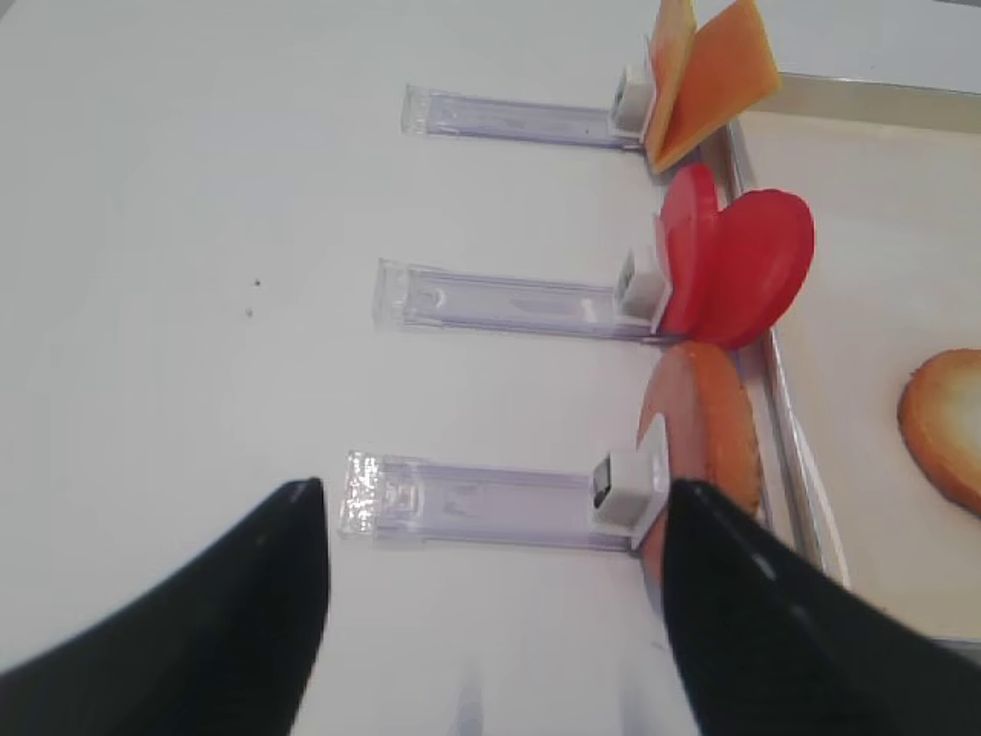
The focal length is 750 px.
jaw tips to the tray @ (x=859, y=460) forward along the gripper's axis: 21.3 cm
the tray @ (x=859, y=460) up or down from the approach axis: down
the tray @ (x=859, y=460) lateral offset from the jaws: right: 17.8 cm
